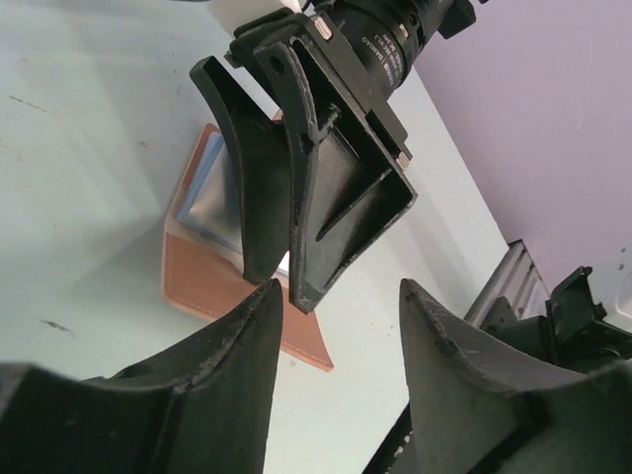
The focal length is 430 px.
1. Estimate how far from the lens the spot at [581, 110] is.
Roughly 24.0 inches
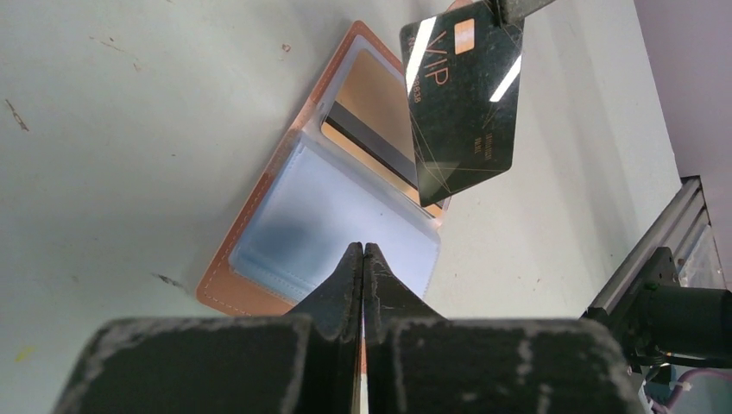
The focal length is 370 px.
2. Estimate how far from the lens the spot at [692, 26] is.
Roughly 19.4 inches
